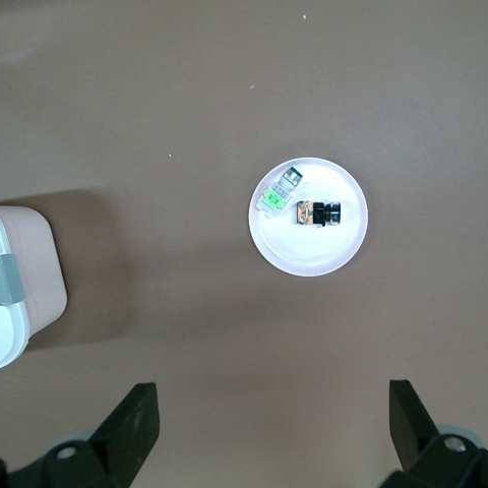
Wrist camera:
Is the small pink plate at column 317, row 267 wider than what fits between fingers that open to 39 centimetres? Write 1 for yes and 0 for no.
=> 0
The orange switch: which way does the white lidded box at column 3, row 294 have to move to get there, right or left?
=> right
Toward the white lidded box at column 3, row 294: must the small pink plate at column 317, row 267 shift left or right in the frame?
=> left
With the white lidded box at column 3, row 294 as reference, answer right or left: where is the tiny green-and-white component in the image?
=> right
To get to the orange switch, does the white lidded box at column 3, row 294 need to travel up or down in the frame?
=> up
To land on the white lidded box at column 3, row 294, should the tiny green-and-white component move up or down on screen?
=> down
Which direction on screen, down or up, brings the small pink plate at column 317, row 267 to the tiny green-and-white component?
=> up
